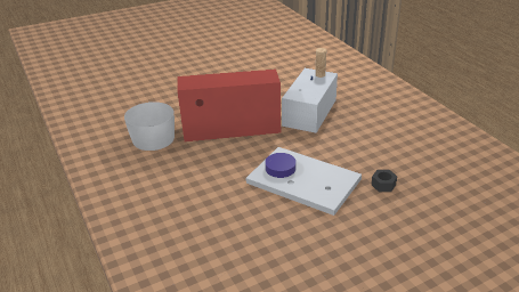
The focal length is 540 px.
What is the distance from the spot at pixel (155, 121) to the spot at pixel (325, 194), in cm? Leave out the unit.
33
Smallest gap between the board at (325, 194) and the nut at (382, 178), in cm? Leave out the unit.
2
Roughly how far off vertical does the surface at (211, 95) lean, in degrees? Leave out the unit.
0
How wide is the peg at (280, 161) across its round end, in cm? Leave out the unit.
5
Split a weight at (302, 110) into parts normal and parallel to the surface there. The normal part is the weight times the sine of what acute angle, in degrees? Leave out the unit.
0
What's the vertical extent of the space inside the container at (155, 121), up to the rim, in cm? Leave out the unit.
4
